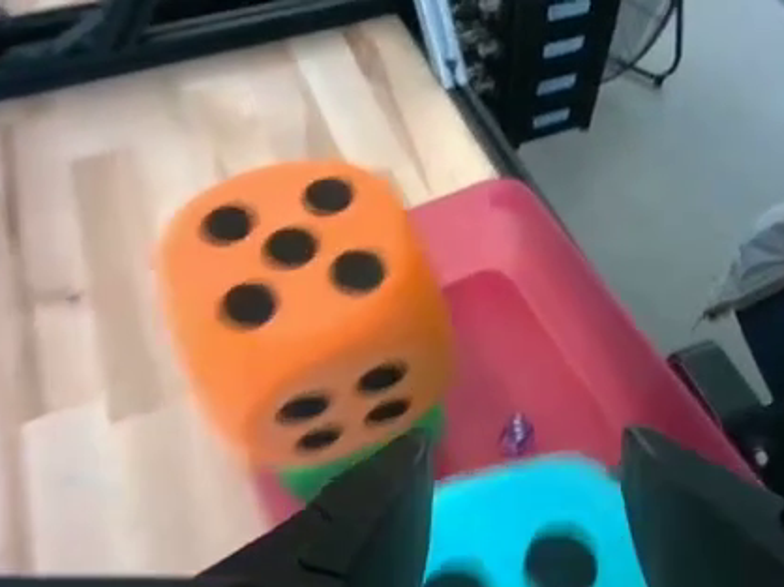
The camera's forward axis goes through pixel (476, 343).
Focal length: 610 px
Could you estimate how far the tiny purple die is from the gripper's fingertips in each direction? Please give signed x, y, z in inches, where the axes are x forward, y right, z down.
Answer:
[8.6, 0.5, 1.1]
